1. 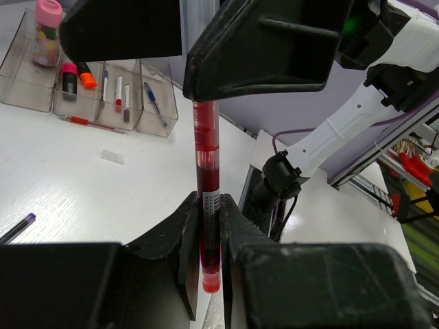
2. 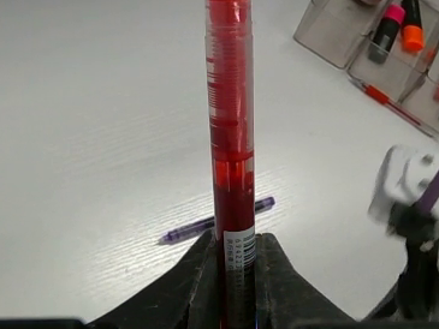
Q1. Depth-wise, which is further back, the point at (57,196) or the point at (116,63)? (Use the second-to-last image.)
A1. The point at (116,63) is the farther one.

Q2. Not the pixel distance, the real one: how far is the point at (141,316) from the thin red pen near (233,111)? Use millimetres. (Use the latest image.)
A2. Straight line: 45 mm.

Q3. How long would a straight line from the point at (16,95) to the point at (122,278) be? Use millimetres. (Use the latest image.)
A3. Around 203 mm.

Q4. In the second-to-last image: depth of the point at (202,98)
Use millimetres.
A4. That's 77 mm.

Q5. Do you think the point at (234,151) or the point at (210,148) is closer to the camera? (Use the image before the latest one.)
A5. Should be the point at (210,148).

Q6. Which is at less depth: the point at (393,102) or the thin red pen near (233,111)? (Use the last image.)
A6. Closer: the thin red pen near (233,111)

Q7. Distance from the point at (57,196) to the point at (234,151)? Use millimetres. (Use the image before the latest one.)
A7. About 432 mm, straight-line.

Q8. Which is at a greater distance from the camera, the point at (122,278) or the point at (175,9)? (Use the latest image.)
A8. The point at (175,9) is further away.

